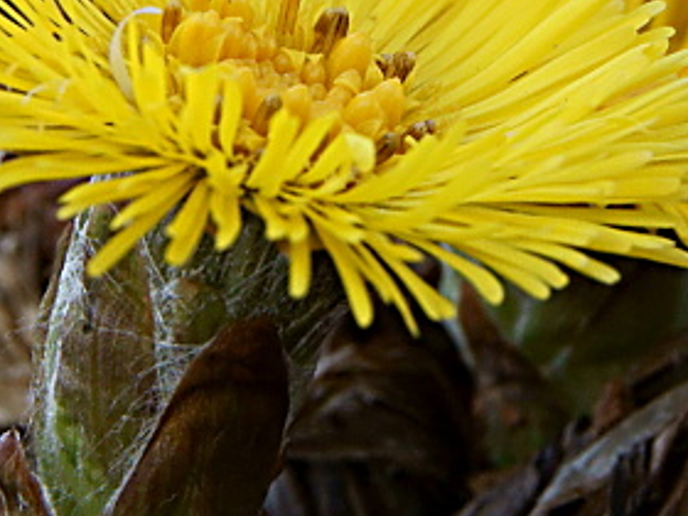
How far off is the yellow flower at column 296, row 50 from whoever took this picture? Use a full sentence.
The range from the camera to the yellow flower at column 296, row 50 is 10.4 cm.
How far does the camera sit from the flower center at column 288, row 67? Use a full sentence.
The distance between the lens and the flower center at column 288, row 67 is 10.2 cm.
